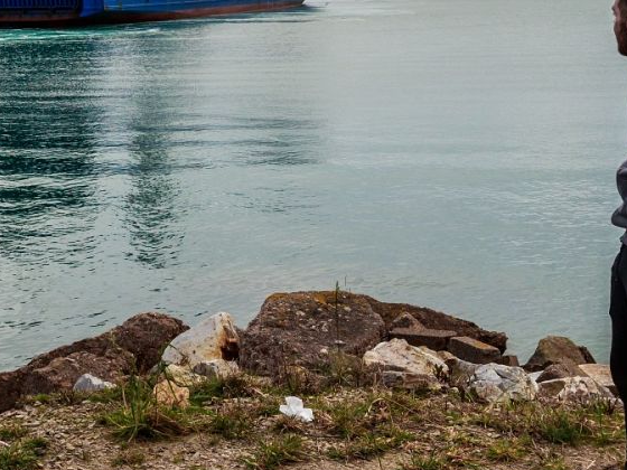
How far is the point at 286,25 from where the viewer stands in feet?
255

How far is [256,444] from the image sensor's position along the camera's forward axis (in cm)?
563

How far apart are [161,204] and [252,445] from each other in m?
14.1

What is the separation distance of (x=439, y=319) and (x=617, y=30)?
256 inches

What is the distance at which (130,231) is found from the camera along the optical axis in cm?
1742

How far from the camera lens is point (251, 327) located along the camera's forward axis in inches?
343

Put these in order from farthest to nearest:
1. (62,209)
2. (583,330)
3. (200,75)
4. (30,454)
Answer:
1. (200,75)
2. (62,209)
3. (583,330)
4. (30,454)

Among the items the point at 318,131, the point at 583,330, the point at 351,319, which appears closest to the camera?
the point at 351,319

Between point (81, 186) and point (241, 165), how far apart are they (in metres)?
3.63

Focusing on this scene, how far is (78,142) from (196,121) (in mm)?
4408

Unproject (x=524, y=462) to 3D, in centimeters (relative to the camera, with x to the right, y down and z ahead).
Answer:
(90, 97, 547)

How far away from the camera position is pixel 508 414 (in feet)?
20.3

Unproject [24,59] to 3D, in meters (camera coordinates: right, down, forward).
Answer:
(-11.77, -7.12, 49.59)

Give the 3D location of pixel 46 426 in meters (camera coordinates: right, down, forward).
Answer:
(-1.28, 0.92, 5.89)

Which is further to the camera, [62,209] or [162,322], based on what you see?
[62,209]

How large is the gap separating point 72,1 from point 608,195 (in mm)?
47980

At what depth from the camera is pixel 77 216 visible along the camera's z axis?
18495 millimetres

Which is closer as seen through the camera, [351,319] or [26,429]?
[26,429]

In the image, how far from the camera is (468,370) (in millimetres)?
8474

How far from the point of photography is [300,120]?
31.1 meters

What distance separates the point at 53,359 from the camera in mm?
8459

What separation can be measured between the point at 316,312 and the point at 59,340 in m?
3.97

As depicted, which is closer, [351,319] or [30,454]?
[30,454]
